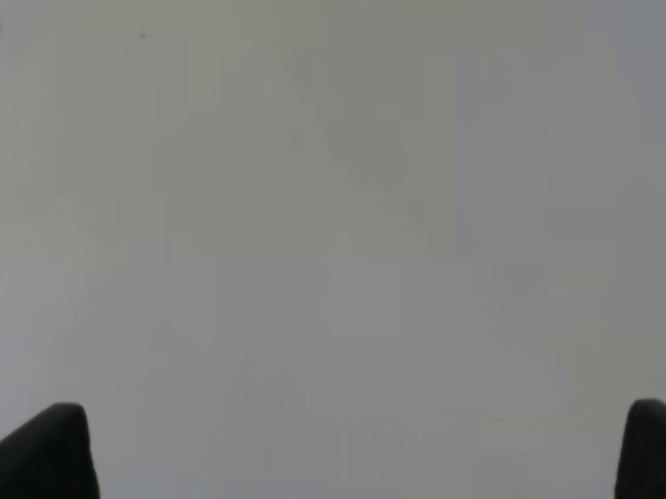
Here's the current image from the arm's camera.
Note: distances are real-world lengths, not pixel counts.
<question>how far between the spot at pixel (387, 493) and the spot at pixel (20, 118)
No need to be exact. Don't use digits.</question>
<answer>three hundred twenty-four millimetres</answer>
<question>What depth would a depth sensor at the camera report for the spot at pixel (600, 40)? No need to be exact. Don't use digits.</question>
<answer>four hundred seventy-seven millimetres</answer>
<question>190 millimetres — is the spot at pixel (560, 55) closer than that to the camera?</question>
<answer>no</answer>
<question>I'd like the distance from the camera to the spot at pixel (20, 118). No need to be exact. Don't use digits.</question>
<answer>four hundred forty-four millimetres</answer>
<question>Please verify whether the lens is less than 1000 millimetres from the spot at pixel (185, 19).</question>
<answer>yes</answer>
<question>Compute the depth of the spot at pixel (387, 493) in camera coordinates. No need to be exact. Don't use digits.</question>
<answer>three hundred sixty millimetres</answer>
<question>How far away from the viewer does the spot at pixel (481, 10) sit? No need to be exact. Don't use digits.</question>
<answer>four hundred eighty-five millimetres</answer>
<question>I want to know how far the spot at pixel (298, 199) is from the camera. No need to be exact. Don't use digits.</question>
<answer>four hundred twenty-five millimetres</answer>
